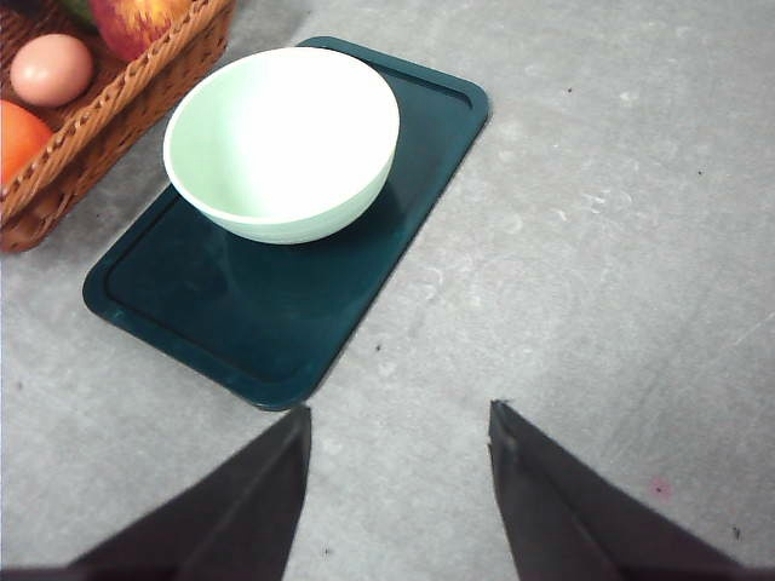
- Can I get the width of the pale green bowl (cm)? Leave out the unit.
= 13.1
